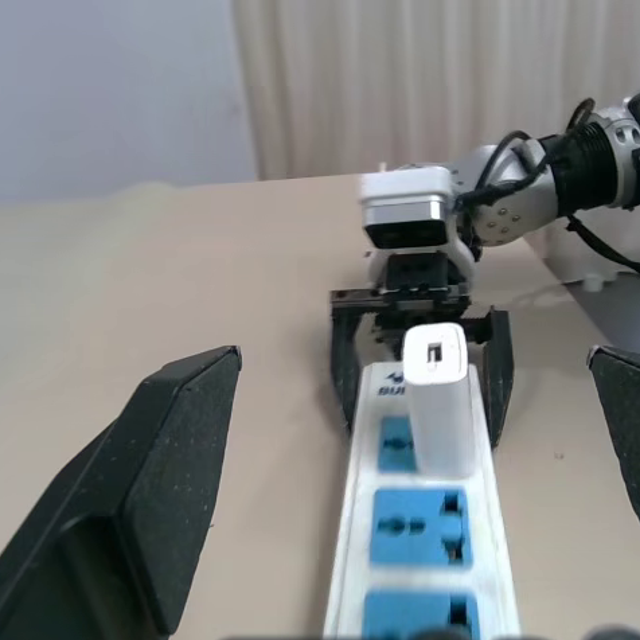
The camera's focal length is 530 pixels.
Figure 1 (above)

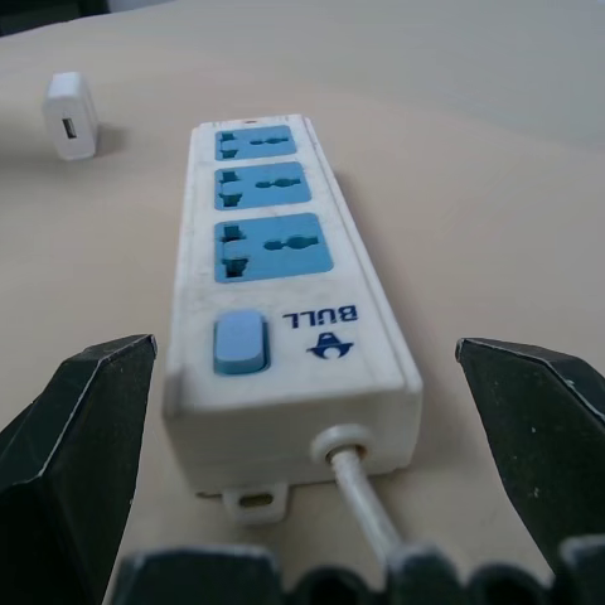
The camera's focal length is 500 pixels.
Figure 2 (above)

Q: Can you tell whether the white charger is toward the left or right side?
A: left
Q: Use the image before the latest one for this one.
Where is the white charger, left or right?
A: right
